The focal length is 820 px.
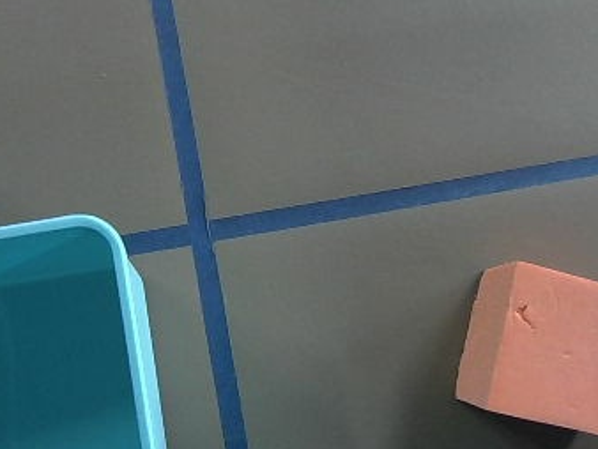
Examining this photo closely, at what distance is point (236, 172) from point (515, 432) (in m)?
0.177

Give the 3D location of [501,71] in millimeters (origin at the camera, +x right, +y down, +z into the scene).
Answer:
(98, -74, 394)

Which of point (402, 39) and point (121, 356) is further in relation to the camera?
point (402, 39)

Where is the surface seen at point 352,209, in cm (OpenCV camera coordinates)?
(2.5, -0.7, 38.3)

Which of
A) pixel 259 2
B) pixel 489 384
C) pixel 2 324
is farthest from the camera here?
pixel 259 2

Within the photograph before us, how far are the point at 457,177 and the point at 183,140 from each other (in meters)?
0.129

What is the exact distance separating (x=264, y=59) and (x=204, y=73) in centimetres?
2.9

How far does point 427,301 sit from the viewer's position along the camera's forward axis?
38.0 centimetres

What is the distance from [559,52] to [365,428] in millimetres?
204

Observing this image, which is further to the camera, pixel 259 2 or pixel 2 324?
pixel 259 2

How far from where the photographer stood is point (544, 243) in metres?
0.386

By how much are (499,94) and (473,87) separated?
1.3 cm

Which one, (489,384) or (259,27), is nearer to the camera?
(489,384)

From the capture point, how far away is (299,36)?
1.281 feet

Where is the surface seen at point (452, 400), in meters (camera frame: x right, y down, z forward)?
(0.071, 0.081, 0.376)

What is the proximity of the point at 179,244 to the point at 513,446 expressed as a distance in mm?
180

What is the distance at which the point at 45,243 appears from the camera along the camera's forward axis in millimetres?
294

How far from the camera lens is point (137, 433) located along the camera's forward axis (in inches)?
14.39

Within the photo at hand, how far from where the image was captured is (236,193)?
1.250 feet

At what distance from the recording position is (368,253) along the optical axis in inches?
15.00

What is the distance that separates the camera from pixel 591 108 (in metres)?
0.394

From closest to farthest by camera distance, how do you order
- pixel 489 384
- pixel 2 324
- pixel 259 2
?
pixel 489 384
pixel 2 324
pixel 259 2

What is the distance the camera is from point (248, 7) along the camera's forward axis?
39.1 centimetres
